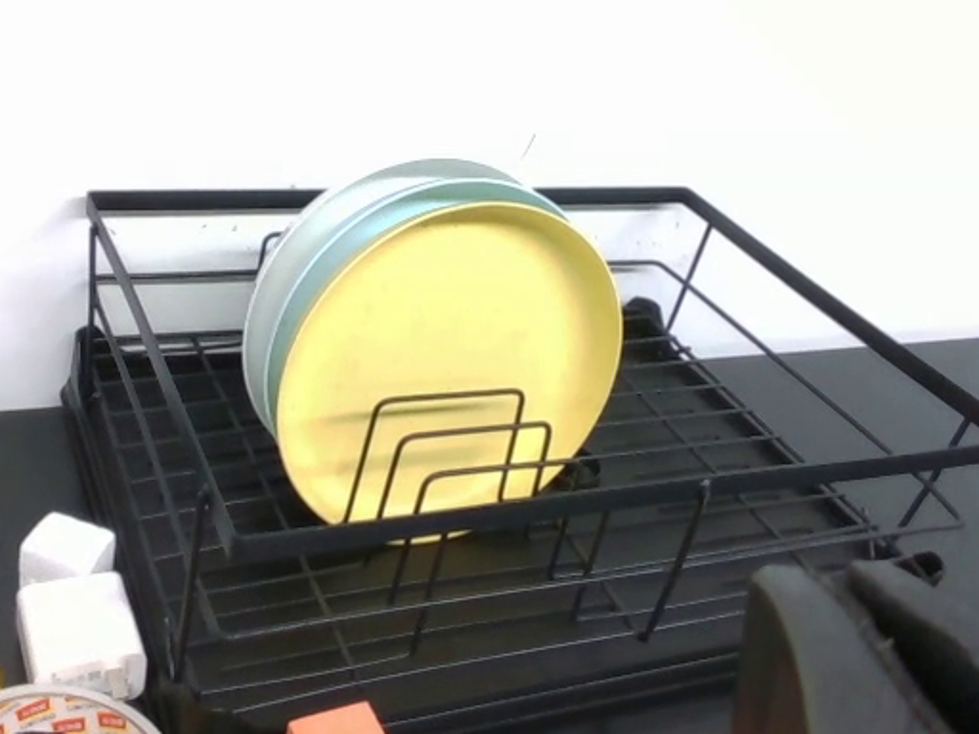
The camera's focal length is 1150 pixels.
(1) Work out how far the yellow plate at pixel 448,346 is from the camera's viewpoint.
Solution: About 62.4 cm from the camera.
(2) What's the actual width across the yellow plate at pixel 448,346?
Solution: Best guess: 19.8 cm.
